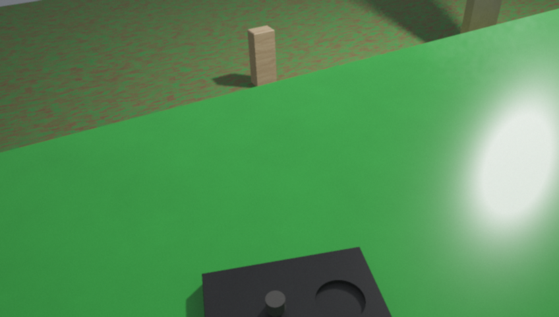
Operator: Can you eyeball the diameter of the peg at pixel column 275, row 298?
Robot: 1 centimeter.
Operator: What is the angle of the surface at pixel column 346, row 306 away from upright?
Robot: 90°.
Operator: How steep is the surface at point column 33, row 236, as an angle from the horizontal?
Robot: 0°.
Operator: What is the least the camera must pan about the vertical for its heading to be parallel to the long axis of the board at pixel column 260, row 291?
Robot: 80°.
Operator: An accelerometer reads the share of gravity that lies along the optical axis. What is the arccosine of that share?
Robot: 55°.
